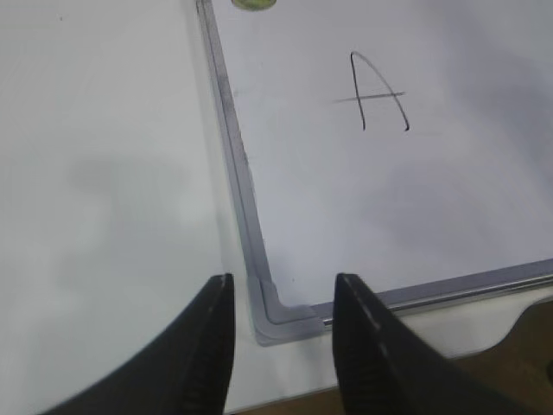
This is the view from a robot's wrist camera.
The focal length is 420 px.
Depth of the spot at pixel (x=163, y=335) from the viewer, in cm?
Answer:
8.6 centimeters
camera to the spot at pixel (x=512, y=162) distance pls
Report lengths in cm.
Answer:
40.9 centimeters
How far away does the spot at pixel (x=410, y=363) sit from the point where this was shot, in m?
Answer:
0.075 meters
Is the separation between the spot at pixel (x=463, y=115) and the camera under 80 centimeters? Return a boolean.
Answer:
true
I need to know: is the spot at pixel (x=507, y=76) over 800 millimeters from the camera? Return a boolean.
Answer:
false
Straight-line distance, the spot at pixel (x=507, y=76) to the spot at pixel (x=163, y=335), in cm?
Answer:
50.1 centimeters
